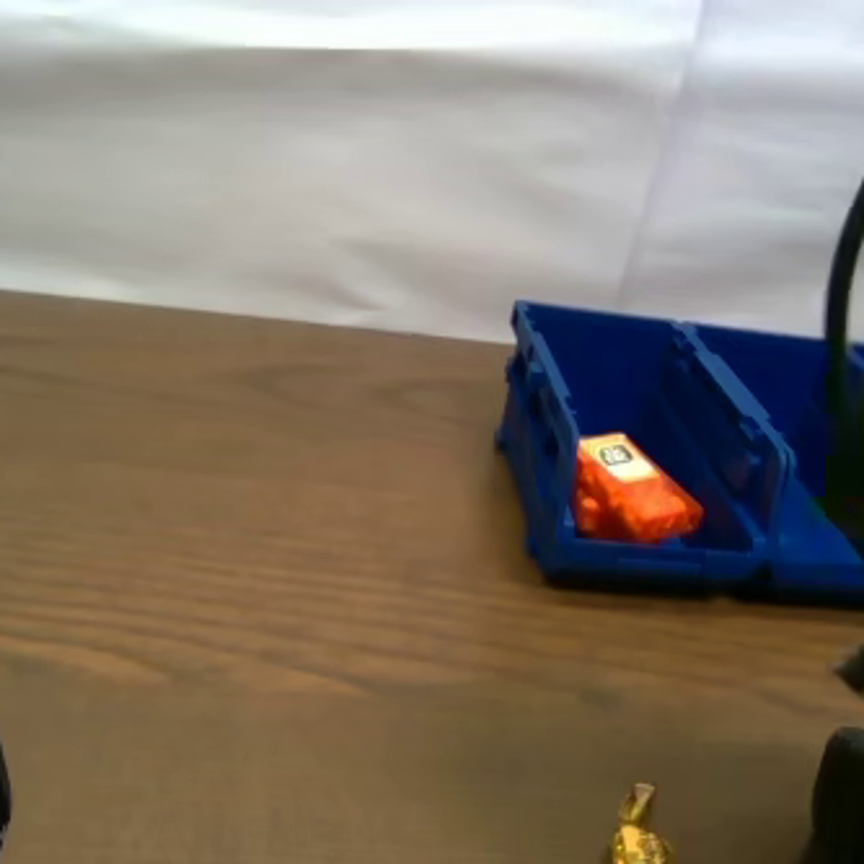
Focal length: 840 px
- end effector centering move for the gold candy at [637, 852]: 71 millimetres to the right and 156 millimetres down
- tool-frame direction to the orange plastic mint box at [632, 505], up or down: down
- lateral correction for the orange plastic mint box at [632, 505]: 92 millimetres to the right
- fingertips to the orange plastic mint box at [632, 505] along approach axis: 273 millimetres
